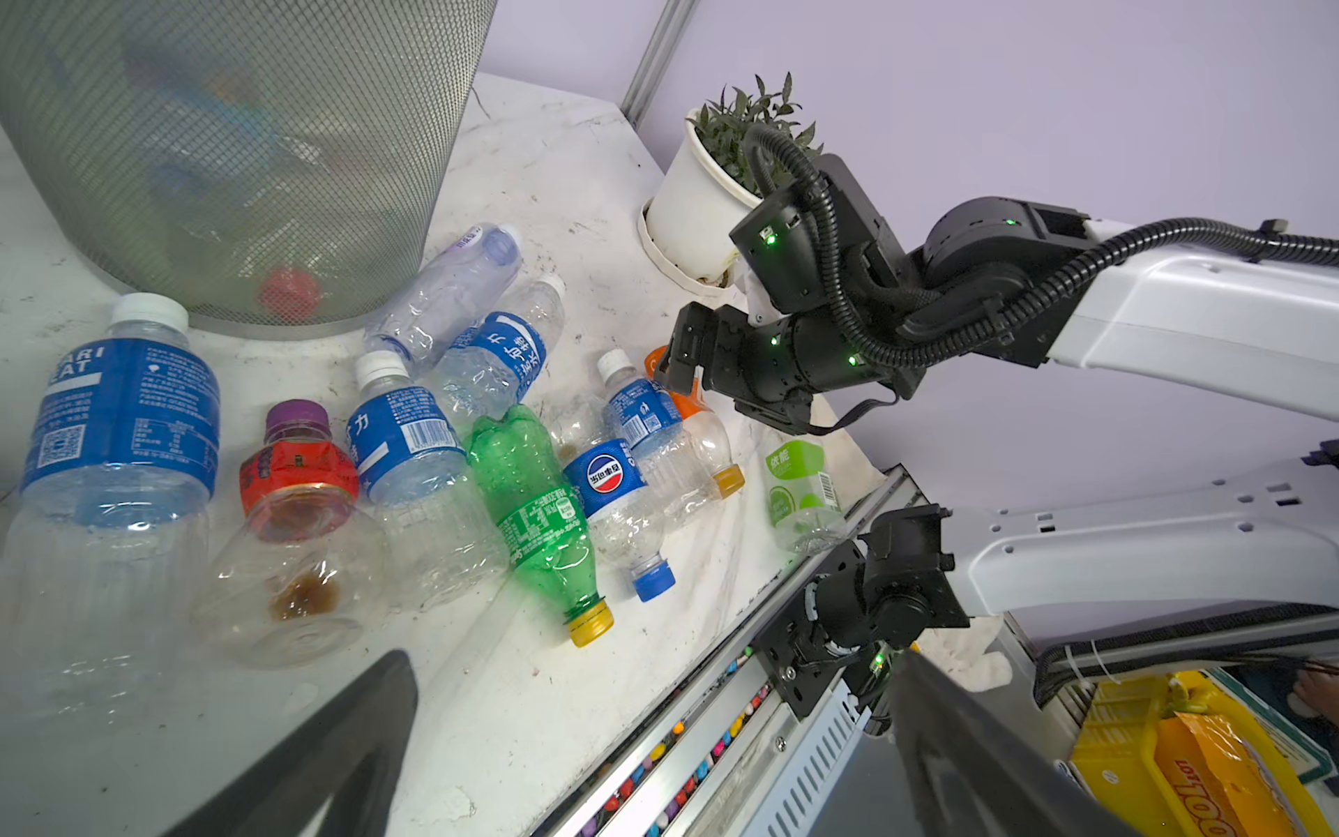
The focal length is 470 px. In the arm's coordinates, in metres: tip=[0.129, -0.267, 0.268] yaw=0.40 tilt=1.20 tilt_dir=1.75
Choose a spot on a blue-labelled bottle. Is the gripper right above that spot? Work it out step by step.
Blue-labelled bottle: at (109, 533)
Where the gripper would land: (427, 771)
Offset right in the image: about -0.174 m
Offset up in the image: about 0.083 m
Image right, in the arm's axes = (cos(yaw), sin(yaw)) = (cos(0.40), sin(0.40)) = (0.921, 0.389)
Image up, in the arm's axes = (-sin(yaw), cos(yaw)) = (-0.389, 0.921)
Move = offset right * image right + offset up * image up = -0.174 * (0.921, 0.389) + 0.083 * (-0.389, 0.921) = (-0.193, 0.009) m
New position = tip + move = (0.129, -0.267) + (-0.193, 0.009) = (-0.064, -0.258) m
Distance to move = sqrt((-0.193)^2 + 0.009^2) = 0.193 m
Lined up (within 0.02 m)? 0.193 >= 0.02, so no
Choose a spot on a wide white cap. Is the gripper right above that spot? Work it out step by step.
Wide white cap: at (379, 364)
Where the gripper would land: (427, 771)
Offset right in the image: about -0.097 m
Offset up in the image: about 0.204 m
Image right, in the arm's axes = (cos(yaw), sin(yaw)) = (cos(0.40), sin(0.40)) = (0.921, 0.389)
Image up, in the arm's axes = (-sin(yaw), cos(yaw)) = (-0.389, 0.921)
Move = offset right * image right + offset up * image up = -0.097 * (0.921, 0.389) + 0.204 * (-0.389, 0.921) = (-0.169, 0.150) m
New position = tip + move = (0.129, -0.267) + (-0.169, 0.150) = (-0.040, -0.117) m
Distance to move = sqrt((-0.169)^2 + 0.150^2) = 0.226 m
Lined up (within 0.02 m)? 0.226 >= 0.02, so no
